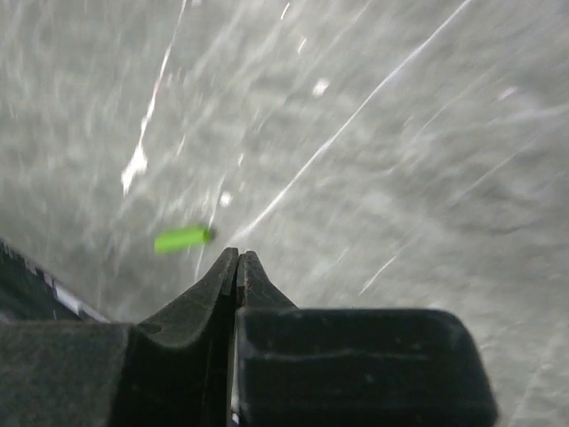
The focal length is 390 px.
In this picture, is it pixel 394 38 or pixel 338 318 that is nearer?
pixel 338 318

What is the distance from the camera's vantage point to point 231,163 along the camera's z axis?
0.848ft

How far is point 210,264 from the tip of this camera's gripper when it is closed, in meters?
0.127

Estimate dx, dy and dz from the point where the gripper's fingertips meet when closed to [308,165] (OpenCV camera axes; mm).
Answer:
(31, -48, 93)

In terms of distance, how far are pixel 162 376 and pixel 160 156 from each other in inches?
9.99

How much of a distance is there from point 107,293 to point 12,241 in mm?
122

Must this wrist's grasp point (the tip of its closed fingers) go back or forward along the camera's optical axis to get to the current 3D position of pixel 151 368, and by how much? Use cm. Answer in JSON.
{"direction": "back", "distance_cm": 10.9}

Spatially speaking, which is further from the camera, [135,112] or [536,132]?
[135,112]

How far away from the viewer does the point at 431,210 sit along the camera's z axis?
0.220 meters

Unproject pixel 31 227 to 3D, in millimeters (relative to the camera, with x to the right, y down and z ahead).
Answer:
(-228, 12, 329)

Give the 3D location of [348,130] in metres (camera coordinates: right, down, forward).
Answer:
(0.037, -0.049, 0.232)

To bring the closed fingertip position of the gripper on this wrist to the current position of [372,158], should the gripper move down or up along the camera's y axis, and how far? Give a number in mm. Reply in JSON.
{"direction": "up", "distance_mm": 50}

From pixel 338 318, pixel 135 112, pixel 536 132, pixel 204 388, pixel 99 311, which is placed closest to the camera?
pixel 338 318

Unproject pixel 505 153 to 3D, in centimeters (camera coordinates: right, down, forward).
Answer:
(11.3, -3.1, 20.7)

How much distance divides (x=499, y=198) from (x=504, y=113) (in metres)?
0.044

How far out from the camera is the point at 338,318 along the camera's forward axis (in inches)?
1.37

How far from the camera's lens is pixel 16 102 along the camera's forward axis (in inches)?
12.84

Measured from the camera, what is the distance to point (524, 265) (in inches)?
8.14

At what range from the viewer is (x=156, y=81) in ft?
0.902

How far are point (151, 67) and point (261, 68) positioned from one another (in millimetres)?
89

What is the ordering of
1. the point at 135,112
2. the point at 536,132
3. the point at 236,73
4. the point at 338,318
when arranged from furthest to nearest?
the point at 135,112 → the point at 236,73 → the point at 536,132 → the point at 338,318

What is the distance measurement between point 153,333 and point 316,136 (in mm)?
190

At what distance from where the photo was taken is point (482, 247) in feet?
0.698

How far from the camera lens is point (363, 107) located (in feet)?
0.749

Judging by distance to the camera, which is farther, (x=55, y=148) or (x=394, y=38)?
(x=55, y=148)

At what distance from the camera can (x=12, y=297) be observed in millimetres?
338

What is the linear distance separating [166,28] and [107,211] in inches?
5.73
